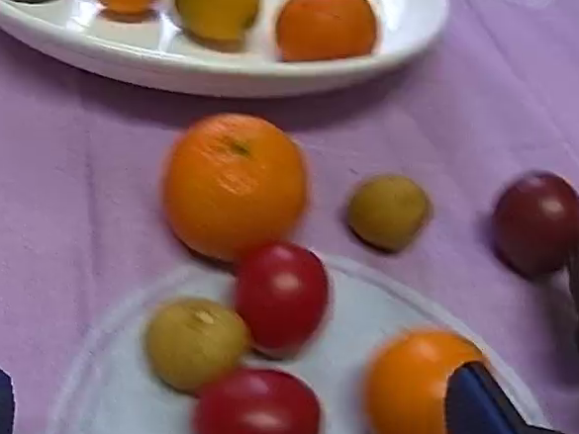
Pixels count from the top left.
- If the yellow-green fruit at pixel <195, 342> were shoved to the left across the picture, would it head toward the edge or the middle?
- the edge
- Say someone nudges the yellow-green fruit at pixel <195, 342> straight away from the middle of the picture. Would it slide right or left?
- left
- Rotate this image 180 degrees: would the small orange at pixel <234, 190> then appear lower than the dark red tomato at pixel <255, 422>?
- yes
